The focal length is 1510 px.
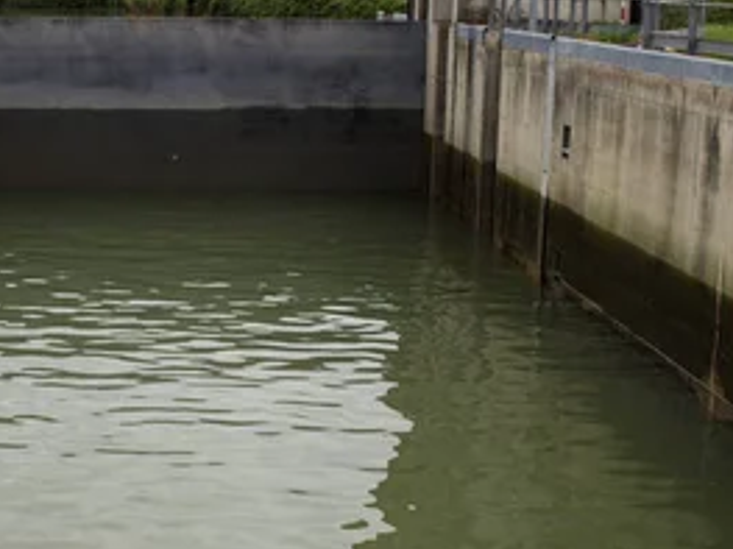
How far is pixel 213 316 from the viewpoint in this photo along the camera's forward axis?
17.4m

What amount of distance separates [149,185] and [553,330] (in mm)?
13804

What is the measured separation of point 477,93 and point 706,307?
38.4 ft

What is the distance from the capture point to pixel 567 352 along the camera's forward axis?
16.2 meters

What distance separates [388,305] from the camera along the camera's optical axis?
18.6m

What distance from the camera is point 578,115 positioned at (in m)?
20.2

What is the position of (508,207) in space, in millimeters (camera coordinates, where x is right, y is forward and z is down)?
(2154, 23556, -1023)

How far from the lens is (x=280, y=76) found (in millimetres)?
30230

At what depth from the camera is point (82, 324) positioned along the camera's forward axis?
1667cm

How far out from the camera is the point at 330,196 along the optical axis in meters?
28.7

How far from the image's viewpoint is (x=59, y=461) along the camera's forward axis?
38.2ft

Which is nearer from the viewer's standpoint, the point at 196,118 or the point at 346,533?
the point at 346,533

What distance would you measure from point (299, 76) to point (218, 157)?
2.30 m

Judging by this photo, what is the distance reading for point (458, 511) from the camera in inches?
440

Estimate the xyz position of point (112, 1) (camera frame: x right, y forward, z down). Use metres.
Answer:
(-11.86, 70.07, -12.83)

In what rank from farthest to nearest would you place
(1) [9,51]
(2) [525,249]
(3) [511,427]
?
(1) [9,51]
(2) [525,249]
(3) [511,427]

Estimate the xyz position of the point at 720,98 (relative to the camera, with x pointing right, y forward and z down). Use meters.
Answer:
(3.34, 14.90, -1.67)

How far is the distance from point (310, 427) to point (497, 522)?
2.46 m

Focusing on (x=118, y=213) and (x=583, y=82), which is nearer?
(x=583, y=82)

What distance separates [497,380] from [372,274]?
5830 millimetres

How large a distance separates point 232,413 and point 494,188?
482 inches

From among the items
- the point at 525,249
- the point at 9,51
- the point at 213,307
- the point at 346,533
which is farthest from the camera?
the point at 9,51

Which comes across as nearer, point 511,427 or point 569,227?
point 511,427
